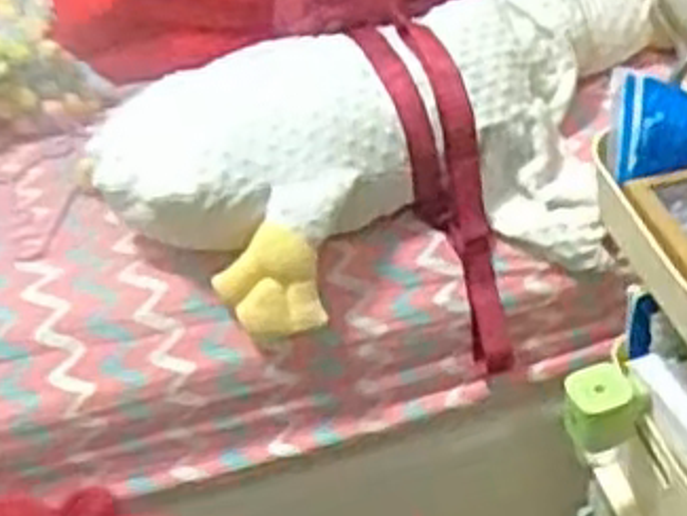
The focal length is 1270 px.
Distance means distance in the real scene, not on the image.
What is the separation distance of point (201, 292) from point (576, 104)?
498 mm

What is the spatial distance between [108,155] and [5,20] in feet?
1.04

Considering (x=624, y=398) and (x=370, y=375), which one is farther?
(x=370, y=375)

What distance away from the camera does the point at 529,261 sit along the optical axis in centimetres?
140.4

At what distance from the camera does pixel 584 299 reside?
55.27 inches

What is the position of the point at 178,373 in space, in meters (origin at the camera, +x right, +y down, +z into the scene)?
(-0.166, 0.117, 1.316)

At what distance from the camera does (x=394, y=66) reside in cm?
135.7

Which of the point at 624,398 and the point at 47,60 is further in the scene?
the point at 47,60

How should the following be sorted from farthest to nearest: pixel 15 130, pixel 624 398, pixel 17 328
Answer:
pixel 15 130 → pixel 17 328 → pixel 624 398

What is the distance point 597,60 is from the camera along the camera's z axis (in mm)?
1494

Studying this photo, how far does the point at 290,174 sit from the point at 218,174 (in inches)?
2.98

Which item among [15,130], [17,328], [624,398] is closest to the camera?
[624,398]

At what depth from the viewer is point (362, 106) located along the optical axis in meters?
1.33

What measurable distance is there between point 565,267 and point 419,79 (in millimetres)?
266

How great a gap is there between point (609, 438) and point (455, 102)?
17.06 inches

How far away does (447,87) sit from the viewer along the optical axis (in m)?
1.39

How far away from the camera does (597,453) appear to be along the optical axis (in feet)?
3.75

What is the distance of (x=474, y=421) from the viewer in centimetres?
141.3

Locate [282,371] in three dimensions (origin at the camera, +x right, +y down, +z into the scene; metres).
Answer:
(-0.063, 0.117, 1.324)

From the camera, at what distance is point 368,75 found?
1.36 metres

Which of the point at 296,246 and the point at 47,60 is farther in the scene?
the point at 47,60

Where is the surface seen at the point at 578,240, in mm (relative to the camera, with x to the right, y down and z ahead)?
(258, -20, 1391)

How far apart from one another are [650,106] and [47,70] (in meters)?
0.75
